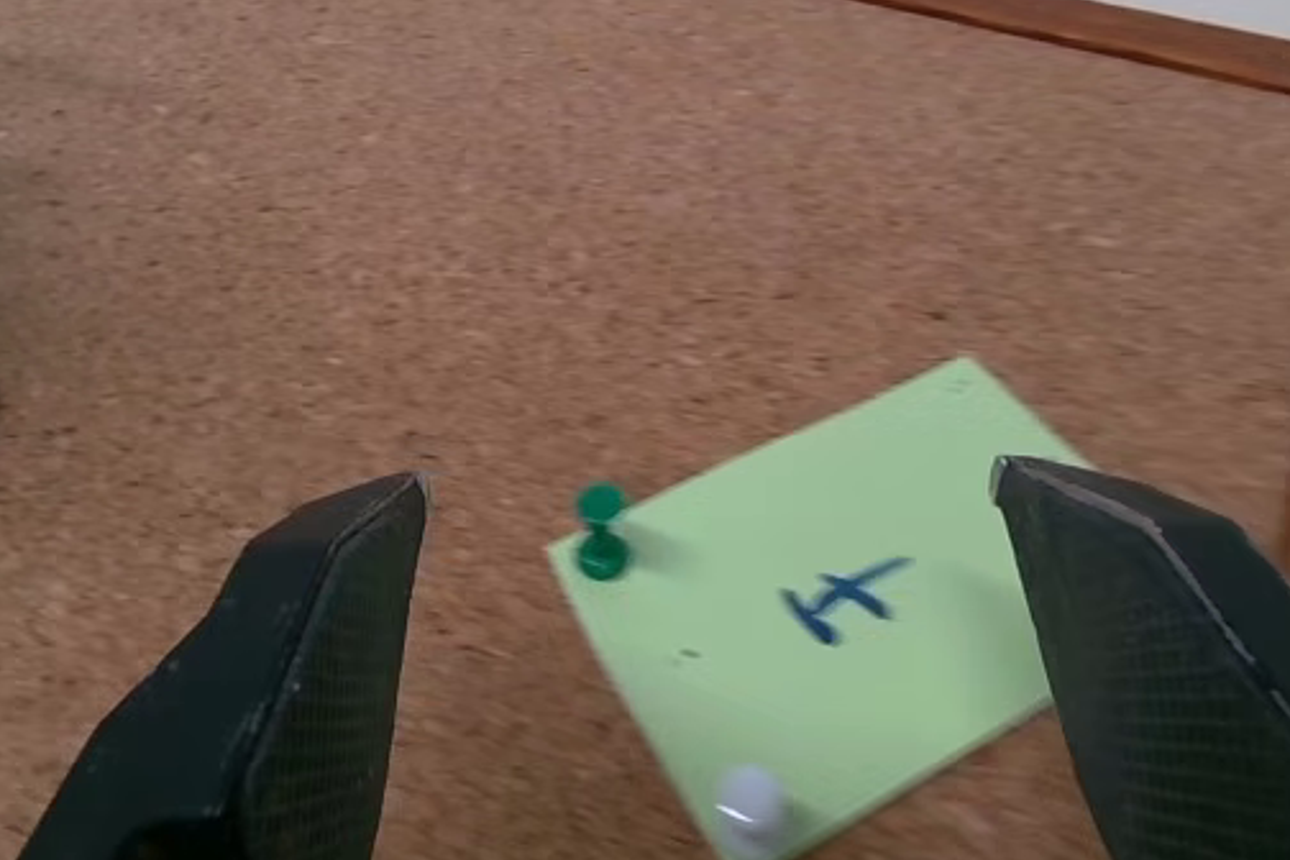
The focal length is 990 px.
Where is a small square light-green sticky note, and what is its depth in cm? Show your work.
Pixel: (728, 638)
Edge pixels: (770, 443), (956, 758)
Apparent size = sqrt((956 - 770)**2 + (758 - 443)**2) = 366 px
Physical size ~ 5.0 cm
Depth = focal length * physical size / apparent size = 990 * 5.0 / 366 = 13.5 cm
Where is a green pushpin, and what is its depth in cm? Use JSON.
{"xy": [605, 554], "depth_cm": 13.4}
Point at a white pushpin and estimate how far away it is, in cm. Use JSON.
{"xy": [751, 802], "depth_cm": 11.1}
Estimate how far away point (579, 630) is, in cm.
13.0
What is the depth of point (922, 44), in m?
0.219
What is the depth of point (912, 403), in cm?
15.1
